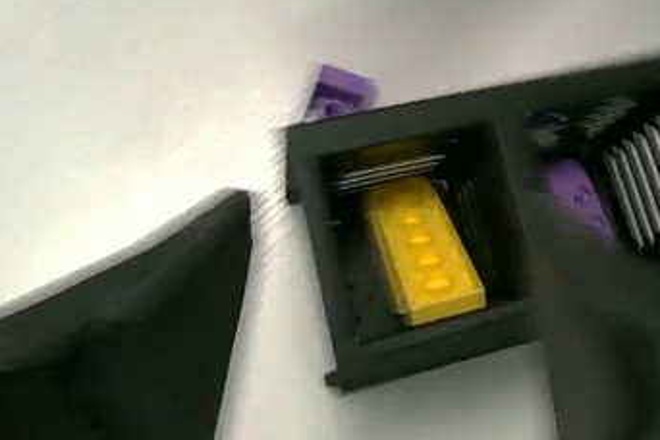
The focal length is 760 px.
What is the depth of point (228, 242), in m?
0.128
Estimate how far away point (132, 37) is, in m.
0.444
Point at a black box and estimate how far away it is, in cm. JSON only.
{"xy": [483, 145], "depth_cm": 33.4}
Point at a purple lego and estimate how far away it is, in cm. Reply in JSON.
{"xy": [566, 178], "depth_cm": 38.8}
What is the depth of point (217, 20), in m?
0.456
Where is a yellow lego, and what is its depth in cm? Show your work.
Pixel: (433, 278)
Opposite edges: (382, 262), (459, 236)
Size in pixels = √((459 − 382)² + (262 − 236)²) = 81 px
Real size ≈ 3.7 cm
Distance = focal length × real size ÷ size in pixels = 760 × 3.7 ÷ 81 = 34.7 cm
